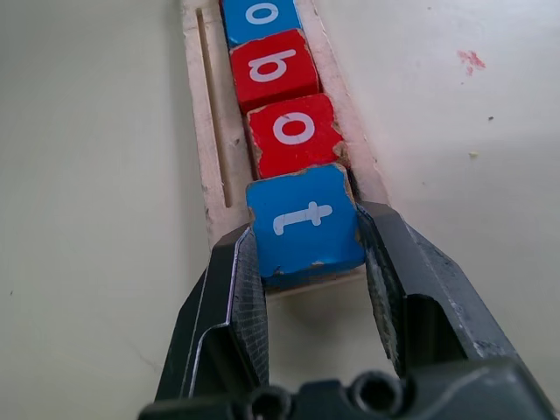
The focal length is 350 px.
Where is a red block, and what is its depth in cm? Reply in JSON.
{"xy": [273, 67], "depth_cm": 12.6}
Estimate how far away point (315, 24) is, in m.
0.146
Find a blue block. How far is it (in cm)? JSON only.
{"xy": [302, 210], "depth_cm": 9.8}
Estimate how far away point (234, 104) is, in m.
0.135
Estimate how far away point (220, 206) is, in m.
0.118
